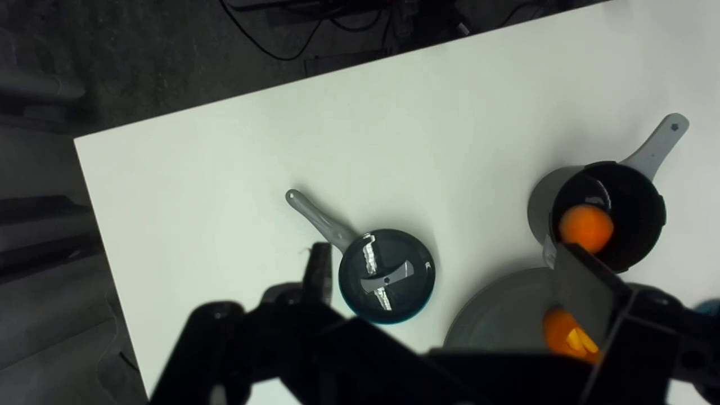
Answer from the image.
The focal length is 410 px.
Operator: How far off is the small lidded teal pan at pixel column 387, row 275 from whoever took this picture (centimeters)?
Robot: 48.8
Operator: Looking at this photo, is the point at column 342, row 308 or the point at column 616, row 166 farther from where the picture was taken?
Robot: point at column 342, row 308
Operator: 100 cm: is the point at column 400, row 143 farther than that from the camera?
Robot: no
